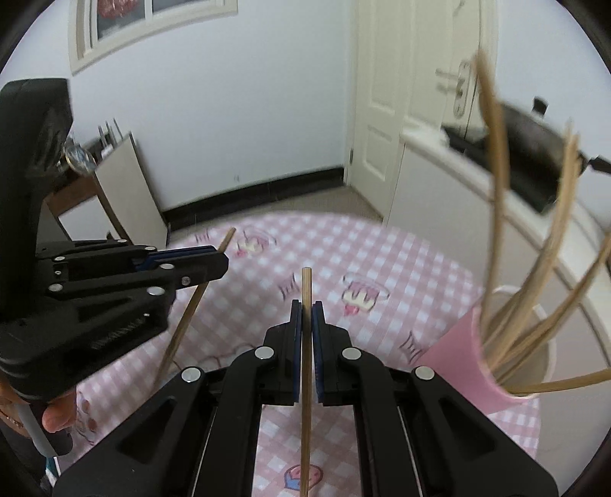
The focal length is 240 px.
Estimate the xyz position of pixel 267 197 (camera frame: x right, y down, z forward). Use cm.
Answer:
(-26.1, -36.4, 161.7)

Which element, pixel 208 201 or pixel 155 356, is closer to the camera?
pixel 155 356

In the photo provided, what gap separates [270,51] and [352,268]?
1365mm

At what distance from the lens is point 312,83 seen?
1195mm

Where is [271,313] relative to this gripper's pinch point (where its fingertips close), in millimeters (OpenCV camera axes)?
(-35, 29, 104)

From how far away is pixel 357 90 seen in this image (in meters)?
1.201

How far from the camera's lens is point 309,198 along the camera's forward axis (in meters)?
1.601

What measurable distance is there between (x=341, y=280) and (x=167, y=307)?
200 mm

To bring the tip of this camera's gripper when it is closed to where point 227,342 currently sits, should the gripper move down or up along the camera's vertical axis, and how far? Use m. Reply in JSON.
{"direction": "down", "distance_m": 0.055}

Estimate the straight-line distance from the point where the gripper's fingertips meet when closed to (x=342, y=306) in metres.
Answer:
0.116

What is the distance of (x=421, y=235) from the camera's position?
0.485m

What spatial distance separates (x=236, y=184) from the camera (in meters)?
1.518

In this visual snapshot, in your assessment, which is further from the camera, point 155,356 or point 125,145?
point 125,145

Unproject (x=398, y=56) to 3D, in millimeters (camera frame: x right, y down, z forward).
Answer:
(454, -927, 788)

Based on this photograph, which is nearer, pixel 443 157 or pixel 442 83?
pixel 443 157

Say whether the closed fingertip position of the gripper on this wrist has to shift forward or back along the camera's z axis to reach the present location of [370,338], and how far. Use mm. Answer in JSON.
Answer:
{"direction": "forward", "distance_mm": 80}

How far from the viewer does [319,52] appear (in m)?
1.051

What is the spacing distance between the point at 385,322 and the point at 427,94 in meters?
1.034

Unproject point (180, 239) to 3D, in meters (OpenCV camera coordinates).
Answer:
(-0.797, -0.062, 1.373)

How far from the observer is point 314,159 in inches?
62.57

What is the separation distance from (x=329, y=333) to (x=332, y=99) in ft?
5.170

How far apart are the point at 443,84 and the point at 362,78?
23.93 inches

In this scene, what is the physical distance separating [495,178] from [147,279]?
174mm

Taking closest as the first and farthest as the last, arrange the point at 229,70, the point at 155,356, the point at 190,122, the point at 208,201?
the point at 155,356 < the point at 229,70 < the point at 190,122 < the point at 208,201

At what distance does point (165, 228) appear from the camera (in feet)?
4.451

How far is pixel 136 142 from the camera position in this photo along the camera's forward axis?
1.040 m

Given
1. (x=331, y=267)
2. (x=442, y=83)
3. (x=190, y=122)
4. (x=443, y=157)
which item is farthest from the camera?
(x=190, y=122)
